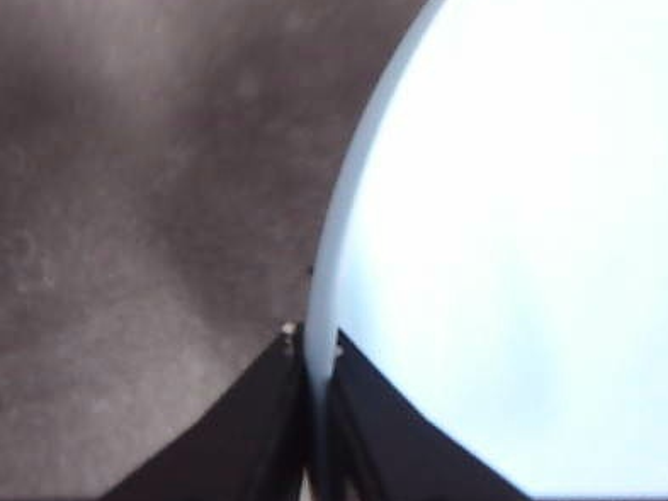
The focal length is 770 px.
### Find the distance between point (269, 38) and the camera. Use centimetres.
31.1 cm

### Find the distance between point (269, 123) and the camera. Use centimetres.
30.1 cm

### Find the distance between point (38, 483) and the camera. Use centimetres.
25.4 cm

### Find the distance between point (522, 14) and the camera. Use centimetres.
15.8 cm

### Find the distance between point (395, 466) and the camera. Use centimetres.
8.6 cm

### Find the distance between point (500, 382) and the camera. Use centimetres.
17.2 cm

